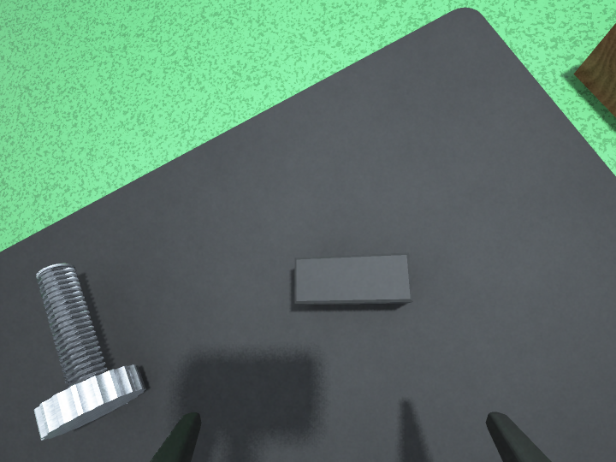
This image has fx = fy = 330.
[request] What's the depth of the bolt seen at (79,359) in this frame?
A: 28.8 centimetres
B: 17.8 centimetres
[reply] B
[request] Tell me whether the point at (262,215) is closer to the camera than the point at (185,112).
A: No
B: Yes
[reply] B
[request] Measured from the camera, is the point at (581,311) farther than the point at (527,97)?
A: No
B: Yes
[reply] A
[request] How far does the camera sit from the point at (413,279)?
A: 6.6 centimetres
B: 13.0 centimetres
C: 18.3 centimetres
D: 9.3 centimetres
[reply] C
